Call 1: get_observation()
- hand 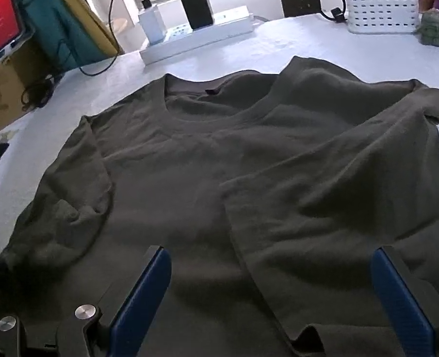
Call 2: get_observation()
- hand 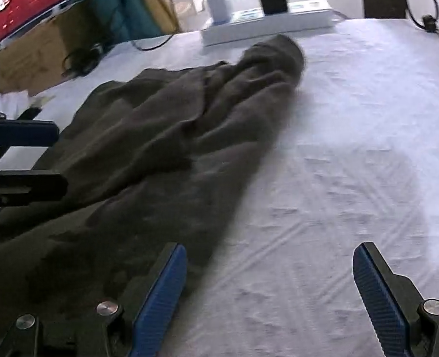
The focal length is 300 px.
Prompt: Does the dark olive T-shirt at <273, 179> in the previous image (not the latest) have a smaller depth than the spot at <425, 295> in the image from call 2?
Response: No.

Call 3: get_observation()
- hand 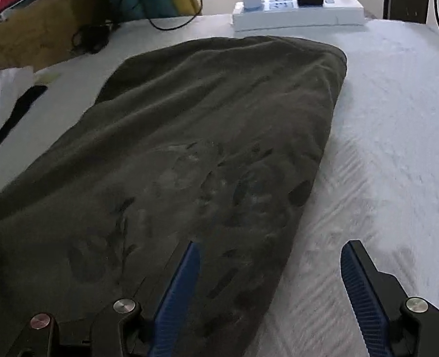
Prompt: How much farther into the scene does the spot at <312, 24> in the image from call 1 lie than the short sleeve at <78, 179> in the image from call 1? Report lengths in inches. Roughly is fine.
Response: 3

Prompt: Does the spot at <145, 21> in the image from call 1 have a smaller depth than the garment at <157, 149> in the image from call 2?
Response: No.

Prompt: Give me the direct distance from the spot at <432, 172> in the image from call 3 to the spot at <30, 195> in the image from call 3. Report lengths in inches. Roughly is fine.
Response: 12

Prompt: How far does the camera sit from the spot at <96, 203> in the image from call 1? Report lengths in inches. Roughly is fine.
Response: 10

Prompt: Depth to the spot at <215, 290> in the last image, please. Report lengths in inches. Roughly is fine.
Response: 6

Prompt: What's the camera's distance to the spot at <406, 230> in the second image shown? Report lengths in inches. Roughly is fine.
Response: 5

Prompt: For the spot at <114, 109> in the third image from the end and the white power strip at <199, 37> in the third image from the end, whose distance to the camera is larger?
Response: white power strip at <199, 37> in the third image from the end

